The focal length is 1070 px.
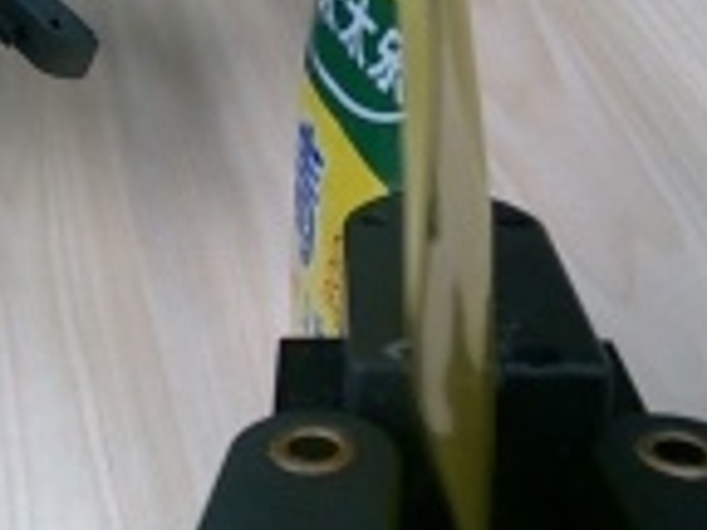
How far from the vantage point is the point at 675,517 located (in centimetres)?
6.6

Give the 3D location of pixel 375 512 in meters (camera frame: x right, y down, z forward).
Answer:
(0.001, 0.015, 0.066)

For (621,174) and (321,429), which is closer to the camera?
(321,429)

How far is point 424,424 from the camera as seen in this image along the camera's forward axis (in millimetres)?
75

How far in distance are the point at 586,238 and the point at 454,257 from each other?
0.244 m

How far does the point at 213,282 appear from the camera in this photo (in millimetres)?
335

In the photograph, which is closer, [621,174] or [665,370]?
[665,370]

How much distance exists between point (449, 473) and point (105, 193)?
309 mm

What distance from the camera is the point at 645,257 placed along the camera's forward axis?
30.8cm

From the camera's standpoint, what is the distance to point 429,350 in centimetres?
7.4

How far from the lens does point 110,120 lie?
15.27 inches

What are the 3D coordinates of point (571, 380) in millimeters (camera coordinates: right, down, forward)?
(15, 8, 76)

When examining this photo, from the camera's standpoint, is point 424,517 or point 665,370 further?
point 665,370

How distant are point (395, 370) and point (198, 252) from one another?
0.885 ft

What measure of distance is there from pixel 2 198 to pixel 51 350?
2.87 inches

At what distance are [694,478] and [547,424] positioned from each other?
1.1 centimetres

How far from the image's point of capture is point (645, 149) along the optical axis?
1.083 feet

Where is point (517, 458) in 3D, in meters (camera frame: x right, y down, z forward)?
(0.012, 0.014, 0.078)

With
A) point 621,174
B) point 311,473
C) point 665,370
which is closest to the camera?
point 311,473

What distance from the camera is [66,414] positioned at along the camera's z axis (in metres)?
0.318

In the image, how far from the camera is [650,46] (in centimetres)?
35.3

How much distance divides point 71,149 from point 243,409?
133 millimetres

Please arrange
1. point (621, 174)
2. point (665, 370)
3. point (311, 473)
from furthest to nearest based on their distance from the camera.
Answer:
point (621, 174) → point (665, 370) → point (311, 473)
